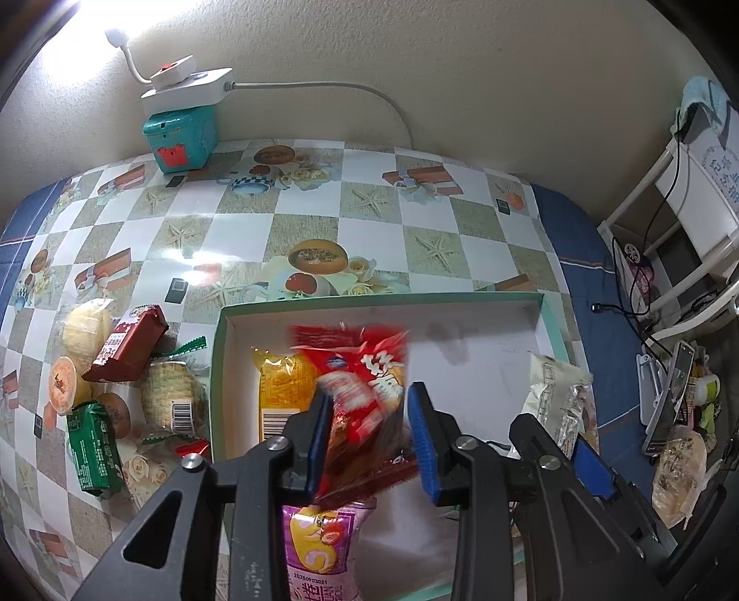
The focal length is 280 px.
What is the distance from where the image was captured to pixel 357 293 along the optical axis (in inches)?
9.52

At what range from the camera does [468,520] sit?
4.9 centimetres

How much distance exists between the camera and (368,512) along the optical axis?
12.3cm

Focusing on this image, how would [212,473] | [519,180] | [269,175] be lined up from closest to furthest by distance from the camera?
[212,473]
[269,175]
[519,180]

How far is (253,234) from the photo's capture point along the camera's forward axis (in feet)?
0.820

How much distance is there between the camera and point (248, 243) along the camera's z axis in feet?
0.802

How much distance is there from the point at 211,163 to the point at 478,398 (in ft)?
1.330

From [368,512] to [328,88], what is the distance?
41.2cm

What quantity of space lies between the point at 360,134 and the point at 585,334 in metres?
0.391

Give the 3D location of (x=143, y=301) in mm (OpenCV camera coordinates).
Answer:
(-207, -15, 201)

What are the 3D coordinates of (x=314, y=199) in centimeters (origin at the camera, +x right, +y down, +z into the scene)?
(-5.7, -12.6, 28.2)

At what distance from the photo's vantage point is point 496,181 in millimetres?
344

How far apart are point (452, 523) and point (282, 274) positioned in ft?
0.819

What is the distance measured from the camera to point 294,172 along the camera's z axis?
0.974 feet

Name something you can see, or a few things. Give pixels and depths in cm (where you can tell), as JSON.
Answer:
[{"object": "blurred red bag", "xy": [365, 379]}, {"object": "box", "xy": [549, 324], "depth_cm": 23.9}]

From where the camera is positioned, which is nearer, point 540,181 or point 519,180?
point 519,180

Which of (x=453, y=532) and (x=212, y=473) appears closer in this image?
(x=212, y=473)

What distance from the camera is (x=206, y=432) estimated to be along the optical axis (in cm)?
17.0
